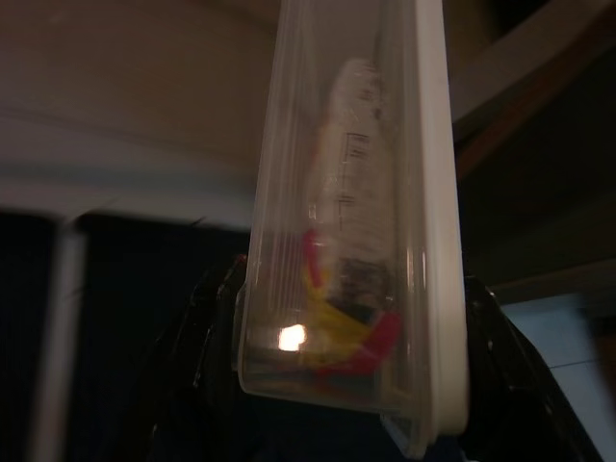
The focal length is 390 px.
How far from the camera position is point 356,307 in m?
0.091

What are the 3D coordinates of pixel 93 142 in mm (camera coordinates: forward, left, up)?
(855, 495, 196)

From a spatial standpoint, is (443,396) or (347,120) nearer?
(443,396)

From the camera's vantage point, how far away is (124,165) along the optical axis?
867mm

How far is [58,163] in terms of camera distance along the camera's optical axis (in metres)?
0.815

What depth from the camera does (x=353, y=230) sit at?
0.331ft

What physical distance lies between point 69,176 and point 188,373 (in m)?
0.912

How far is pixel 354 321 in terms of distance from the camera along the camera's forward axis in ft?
0.292

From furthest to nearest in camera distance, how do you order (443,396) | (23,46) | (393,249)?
(23,46), (393,249), (443,396)

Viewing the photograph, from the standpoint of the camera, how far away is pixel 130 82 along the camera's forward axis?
91.8 cm

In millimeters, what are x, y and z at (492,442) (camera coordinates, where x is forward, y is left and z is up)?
(69, -31, -37)

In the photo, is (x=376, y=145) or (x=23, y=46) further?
(x=23, y=46)

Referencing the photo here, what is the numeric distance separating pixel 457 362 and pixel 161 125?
0.980m

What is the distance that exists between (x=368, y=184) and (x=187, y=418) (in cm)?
7.2

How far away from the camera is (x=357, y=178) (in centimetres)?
11.0

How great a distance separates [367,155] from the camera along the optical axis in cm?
11.4

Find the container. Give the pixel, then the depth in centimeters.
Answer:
(356,221), 10.2 centimeters
